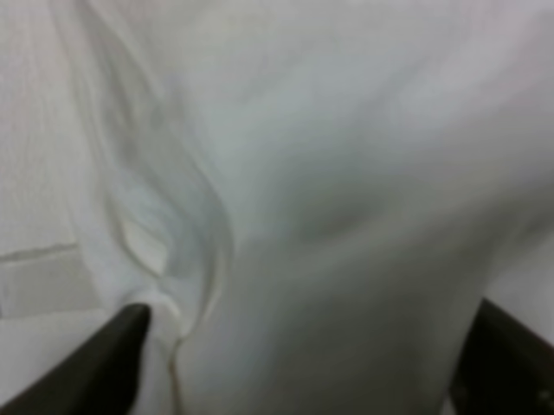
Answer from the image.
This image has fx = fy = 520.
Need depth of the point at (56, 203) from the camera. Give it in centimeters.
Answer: 11.5 cm
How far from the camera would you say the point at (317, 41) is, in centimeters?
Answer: 13.3 cm
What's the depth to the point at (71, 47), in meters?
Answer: 0.113 m
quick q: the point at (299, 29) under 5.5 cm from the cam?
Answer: no
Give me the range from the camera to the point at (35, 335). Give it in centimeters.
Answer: 11.4 cm
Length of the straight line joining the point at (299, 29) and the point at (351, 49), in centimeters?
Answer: 1.5 cm
